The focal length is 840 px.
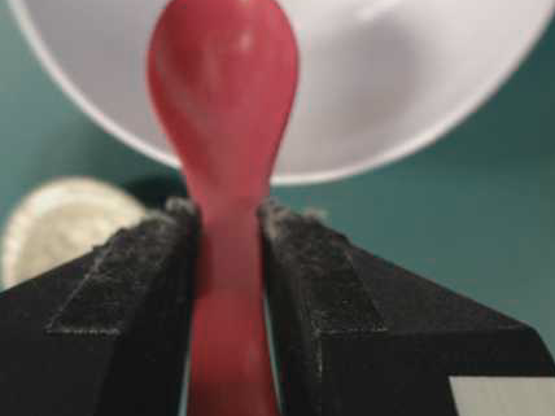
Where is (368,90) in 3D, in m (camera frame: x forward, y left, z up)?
(0.241, -0.026, 0.034)

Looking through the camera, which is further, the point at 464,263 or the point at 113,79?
the point at 464,263

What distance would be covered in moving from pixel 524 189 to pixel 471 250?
2.7 centimetres

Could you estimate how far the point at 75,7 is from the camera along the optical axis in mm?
235

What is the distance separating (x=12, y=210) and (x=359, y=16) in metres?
0.153

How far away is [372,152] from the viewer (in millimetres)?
221

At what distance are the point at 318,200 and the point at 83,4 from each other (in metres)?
0.106

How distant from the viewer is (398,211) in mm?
291

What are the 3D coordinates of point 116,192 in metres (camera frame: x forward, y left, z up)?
(0.273, 0.053, 0.005)

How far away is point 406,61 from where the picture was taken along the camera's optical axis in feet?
0.789

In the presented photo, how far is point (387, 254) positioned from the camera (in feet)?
0.970

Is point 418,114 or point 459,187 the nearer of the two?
point 418,114

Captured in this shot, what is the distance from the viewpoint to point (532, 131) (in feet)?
0.907

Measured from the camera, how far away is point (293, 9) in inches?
10.27

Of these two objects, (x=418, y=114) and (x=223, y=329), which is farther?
(x=418, y=114)

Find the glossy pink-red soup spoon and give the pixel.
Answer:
[224,84]

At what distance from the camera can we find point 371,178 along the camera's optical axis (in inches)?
11.39

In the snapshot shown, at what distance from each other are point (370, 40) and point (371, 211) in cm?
6.6
